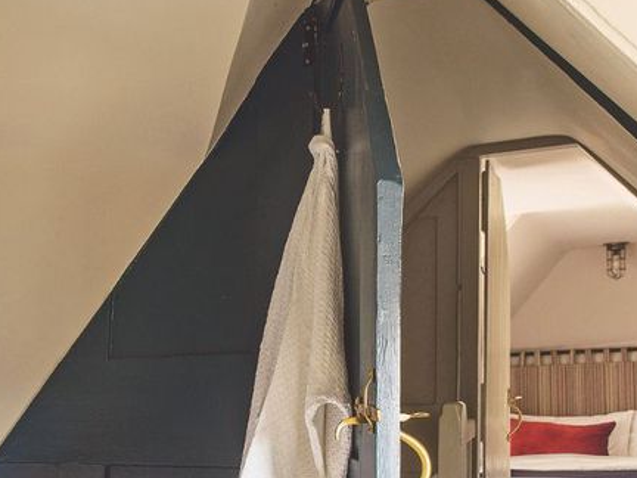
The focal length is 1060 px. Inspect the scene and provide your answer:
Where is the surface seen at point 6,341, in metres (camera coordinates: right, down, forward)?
(-0.80, 0.26, 2.64)

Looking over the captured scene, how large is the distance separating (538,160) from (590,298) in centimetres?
395

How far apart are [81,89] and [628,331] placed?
18.1ft

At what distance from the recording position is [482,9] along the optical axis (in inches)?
119

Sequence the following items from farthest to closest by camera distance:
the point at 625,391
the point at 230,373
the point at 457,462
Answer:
1. the point at 625,391
2. the point at 457,462
3. the point at 230,373

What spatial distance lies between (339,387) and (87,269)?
37.3 inches

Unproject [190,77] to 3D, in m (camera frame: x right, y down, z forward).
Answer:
(-0.30, -0.37, 2.43)

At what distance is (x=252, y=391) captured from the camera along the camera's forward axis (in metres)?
2.29

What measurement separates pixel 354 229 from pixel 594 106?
116cm

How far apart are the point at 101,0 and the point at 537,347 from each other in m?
5.61

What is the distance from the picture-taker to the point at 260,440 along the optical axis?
1.87m

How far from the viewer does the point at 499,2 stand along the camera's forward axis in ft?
8.56

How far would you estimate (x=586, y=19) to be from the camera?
156cm

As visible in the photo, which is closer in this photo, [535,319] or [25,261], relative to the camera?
[25,261]

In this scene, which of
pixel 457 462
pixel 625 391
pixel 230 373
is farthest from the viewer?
pixel 625 391

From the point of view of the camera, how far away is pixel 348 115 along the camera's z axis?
192 cm

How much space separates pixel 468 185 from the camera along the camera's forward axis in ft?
11.4

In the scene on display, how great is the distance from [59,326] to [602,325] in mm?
5423

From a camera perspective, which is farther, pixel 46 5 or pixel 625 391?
pixel 625 391

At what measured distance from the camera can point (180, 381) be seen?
244cm

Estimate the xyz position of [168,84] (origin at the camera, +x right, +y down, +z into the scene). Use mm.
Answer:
(-350, -354, 2461)

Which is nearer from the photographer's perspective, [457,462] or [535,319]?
[457,462]

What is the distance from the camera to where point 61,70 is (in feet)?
8.34
